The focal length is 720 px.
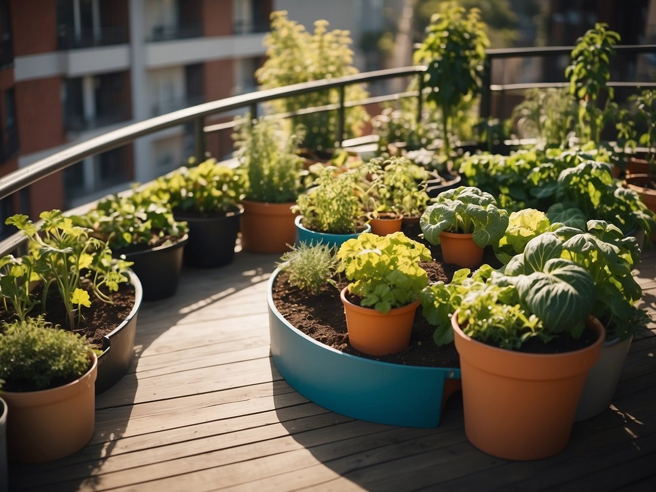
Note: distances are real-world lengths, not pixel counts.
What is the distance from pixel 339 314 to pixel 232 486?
3.19 ft

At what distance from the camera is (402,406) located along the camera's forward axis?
105 inches

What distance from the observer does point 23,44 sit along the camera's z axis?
19800 millimetres

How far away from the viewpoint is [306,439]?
2.64 m

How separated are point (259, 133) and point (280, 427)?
7.41 feet

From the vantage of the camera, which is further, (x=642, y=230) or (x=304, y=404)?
(x=642, y=230)

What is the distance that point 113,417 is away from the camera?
2.76 meters

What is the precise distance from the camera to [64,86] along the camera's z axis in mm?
21371

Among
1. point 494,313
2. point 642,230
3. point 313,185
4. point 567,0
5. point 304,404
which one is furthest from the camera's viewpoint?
point 567,0

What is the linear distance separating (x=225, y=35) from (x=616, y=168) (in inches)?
895

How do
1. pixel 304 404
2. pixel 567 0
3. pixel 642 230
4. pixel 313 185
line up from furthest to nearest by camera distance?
pixel 567 0 > pixel 313 185 > pixel 642 230 > pixel 304 404

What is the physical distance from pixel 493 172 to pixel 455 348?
1.78 m

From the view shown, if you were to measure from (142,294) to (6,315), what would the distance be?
0.66 metres

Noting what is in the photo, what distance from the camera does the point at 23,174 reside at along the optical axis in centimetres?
308

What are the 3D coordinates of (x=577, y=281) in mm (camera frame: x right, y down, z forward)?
(808, 114, 2354)

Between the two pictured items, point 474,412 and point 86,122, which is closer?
point 474,412

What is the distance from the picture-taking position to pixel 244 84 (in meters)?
27.4

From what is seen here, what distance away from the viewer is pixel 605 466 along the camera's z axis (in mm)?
2455

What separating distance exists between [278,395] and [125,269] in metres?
0.92

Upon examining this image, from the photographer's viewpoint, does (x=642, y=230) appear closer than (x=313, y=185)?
Yes

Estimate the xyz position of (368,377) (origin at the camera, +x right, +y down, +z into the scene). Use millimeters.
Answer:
(149, 489, 2690)

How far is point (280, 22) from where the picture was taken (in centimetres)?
722

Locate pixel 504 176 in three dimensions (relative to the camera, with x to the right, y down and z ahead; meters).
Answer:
(0.99, -0.39, 4.08)
